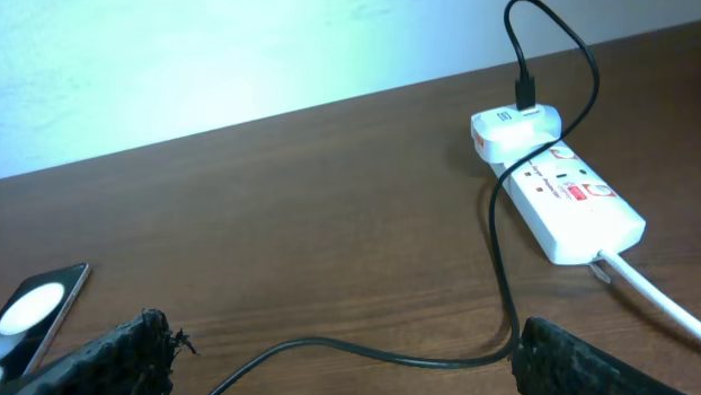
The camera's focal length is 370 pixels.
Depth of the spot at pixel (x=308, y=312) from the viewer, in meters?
0.273
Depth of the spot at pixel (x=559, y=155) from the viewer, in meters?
0.319
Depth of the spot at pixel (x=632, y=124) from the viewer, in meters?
0.379
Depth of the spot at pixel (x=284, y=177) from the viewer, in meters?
0.436
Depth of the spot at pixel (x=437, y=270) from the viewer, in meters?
0.280
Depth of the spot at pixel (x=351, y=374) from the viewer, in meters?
0.229
